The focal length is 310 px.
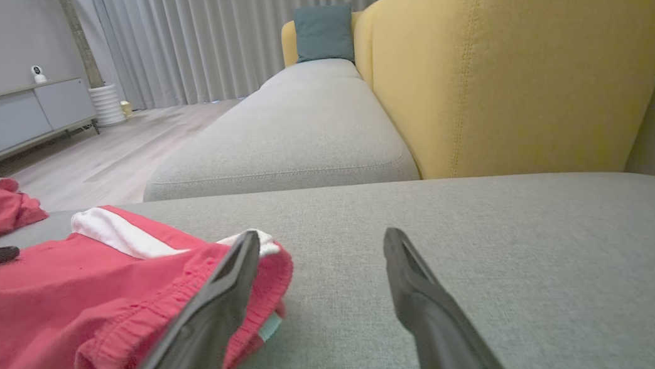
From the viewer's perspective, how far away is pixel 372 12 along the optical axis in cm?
151.1

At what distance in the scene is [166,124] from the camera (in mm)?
2798

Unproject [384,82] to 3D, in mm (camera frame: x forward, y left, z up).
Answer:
(1095, -191, 345)

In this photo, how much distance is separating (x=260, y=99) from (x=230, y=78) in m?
2.796

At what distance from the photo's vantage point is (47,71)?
2675 mm

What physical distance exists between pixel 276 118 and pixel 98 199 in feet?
3.740

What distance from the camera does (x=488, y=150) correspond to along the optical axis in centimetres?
49.2

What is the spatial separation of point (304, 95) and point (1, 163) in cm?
265.1

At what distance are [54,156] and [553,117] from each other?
9.745ft

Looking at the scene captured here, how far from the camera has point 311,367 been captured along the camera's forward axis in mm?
165

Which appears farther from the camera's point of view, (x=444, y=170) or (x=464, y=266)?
(x=444, y=170)

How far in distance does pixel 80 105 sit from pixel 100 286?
10.435ft

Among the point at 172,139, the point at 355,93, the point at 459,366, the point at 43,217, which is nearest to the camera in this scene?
the point at 459,366

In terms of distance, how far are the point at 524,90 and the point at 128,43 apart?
4181mm

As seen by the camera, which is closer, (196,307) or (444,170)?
(196,307)

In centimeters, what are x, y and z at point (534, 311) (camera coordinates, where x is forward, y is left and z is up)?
(18.9, -13.0, -8.0)

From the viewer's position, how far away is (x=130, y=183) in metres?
1.543

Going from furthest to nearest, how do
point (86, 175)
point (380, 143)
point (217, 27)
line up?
point (217, 27)
point (86, 175)
point (380, 143)

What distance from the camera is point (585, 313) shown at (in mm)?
184

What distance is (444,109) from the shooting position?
512mm

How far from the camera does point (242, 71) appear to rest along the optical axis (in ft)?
11.813

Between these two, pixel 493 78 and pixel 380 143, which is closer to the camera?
pixel 493 78

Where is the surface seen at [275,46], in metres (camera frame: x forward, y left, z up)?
(3.496, 0.571, 1.488)
